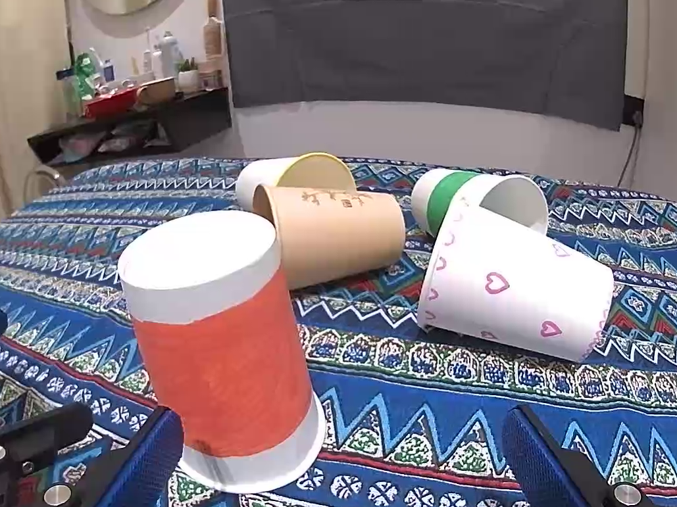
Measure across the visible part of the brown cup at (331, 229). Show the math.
True size ≈ 5.4 cm
Opposite edges: (322, 190), (343, 276)
Size in the image = sqrt((343 - 322)^2 + (276 - 190)^2) = 89 px
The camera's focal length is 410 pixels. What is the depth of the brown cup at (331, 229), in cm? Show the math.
Depth = focal length * true size / size in the image = 410 * 5.4 / 89 = 24.9 cm
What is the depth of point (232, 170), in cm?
49.7
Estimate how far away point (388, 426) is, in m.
0.172
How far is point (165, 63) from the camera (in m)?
1.058
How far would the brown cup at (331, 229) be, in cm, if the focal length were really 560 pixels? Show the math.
Depth = focal length * true size / size in the image = 560 * 5.4 / 89 = 34.0 cm
